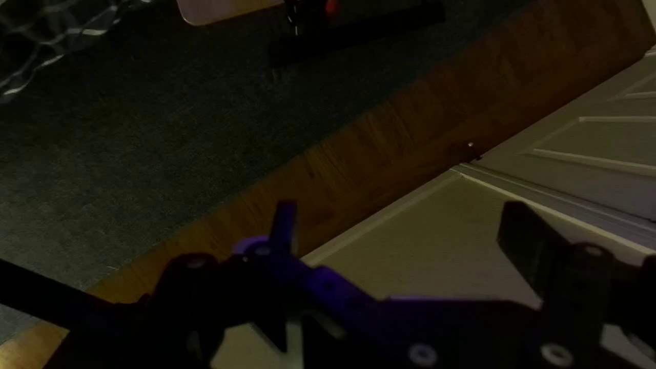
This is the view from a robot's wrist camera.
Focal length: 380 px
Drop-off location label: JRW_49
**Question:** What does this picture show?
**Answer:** A dim, tilted view of a room with a dark carpet or rug, a strip of wood floor, a pale wall and a white paneled door, with dark gripper parts along the bottom.

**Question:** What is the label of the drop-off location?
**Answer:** JRW_49

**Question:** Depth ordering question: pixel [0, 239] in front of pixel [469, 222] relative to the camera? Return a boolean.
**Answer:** False

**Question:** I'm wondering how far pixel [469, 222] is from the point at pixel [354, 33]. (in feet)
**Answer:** 2.8ft.

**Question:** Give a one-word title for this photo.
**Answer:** Room

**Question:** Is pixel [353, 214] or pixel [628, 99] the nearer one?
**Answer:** Pixel [628, 99].

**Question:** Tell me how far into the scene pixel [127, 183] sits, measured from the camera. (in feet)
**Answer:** 5.2ft.

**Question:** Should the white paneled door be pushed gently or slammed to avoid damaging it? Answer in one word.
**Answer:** Gently

